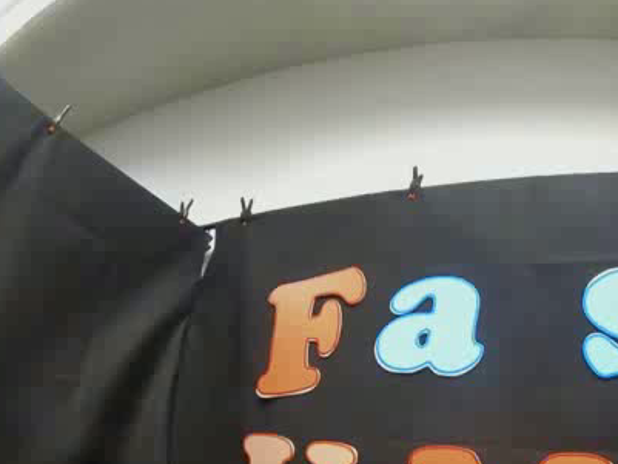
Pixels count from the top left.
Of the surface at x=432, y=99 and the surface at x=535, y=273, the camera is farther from the surface at x=432, y=99.
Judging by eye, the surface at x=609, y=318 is 0.72 meters from the camera.
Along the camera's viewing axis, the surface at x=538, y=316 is 0.81 meters out.
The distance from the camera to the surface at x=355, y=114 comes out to 1.93 meters.
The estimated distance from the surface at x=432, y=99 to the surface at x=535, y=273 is 1.15 meters.
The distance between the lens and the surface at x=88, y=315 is 1.24 meters.
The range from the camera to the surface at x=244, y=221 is 1.57 meters.
